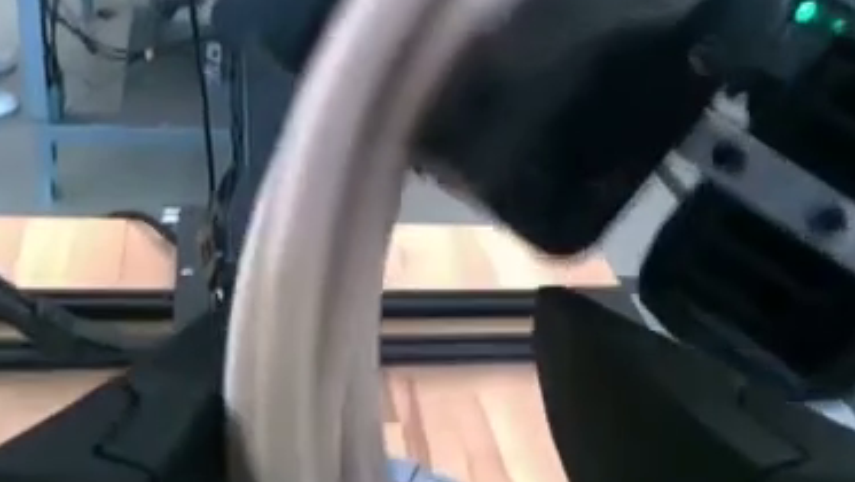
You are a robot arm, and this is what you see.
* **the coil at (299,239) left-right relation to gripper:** Left.
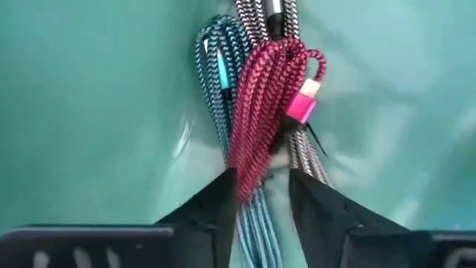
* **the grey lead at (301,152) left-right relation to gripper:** Right.
